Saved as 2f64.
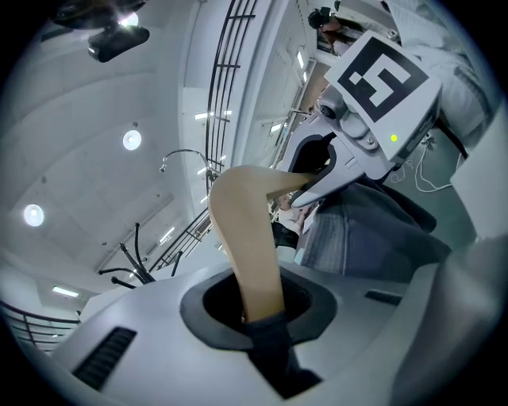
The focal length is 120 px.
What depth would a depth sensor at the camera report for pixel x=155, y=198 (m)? 4.32 m
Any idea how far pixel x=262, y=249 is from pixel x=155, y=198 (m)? 6.01 m
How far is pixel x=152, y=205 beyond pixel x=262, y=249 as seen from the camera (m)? 4.21 m
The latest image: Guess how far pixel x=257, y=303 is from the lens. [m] 0.07 m
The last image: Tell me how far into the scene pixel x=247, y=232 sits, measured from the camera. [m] 0.09 m
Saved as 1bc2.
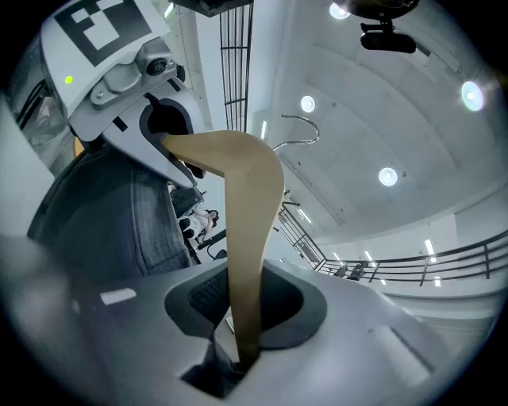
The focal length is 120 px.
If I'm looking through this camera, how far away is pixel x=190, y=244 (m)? 2.61 m
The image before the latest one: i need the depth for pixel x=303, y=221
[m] 1.68 m
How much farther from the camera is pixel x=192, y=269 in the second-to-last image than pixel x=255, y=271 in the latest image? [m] 2.36 m
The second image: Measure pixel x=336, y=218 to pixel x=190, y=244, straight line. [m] 6.20 m
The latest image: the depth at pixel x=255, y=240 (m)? 0.09 m
